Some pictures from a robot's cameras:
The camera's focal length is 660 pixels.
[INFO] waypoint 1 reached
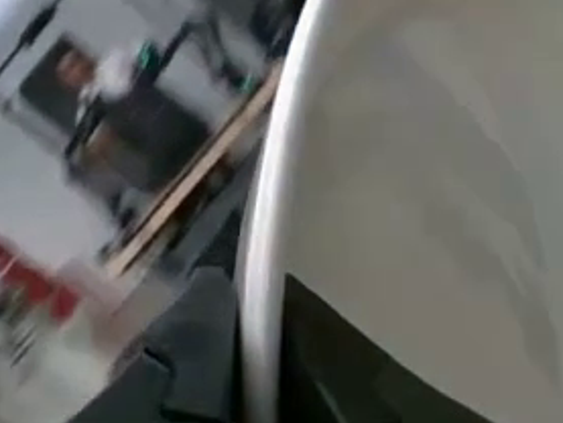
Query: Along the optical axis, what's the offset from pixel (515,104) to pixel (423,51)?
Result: -2.8 cm.
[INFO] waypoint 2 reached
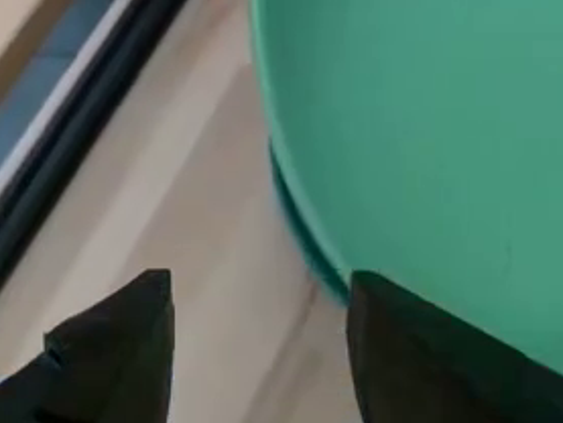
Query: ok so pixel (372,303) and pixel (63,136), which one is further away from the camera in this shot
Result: Pixel (63,136).
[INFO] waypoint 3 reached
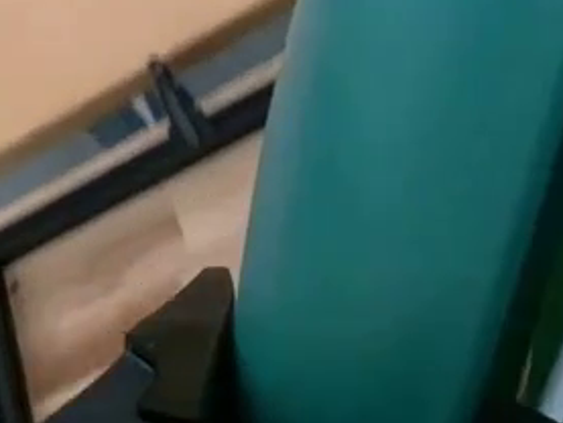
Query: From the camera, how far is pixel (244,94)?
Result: 41.9 cm.
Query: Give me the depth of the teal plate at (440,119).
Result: 6.2 cm.
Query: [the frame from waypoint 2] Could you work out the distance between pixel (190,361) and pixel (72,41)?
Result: 21.1 cm.
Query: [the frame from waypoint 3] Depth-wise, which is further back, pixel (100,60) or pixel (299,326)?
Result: Pixel (100,60).
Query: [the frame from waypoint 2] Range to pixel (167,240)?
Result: 32.5 cm.
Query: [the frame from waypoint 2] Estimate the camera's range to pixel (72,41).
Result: 38.6 cm.
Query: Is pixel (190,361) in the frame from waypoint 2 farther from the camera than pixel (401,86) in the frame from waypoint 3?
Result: Yes.
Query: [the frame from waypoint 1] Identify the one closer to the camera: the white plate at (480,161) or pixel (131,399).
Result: Pixel (131,399).
